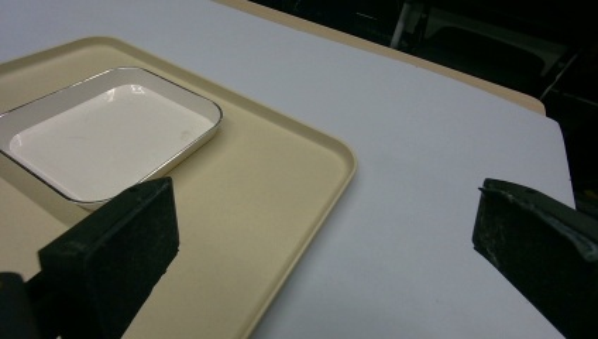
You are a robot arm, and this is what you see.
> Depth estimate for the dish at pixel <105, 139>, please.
11.0 inches.
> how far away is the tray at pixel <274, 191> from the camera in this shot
10.2 inches.
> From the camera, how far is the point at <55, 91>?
12.5 inches.
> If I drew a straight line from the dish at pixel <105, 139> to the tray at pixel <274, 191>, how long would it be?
6.5 inches.
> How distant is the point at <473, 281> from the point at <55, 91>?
16.8 inches.
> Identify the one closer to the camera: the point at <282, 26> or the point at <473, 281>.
The point at <473, 281>.
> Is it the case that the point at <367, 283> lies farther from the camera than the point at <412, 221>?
No.
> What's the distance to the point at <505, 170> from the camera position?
12.6 inches.
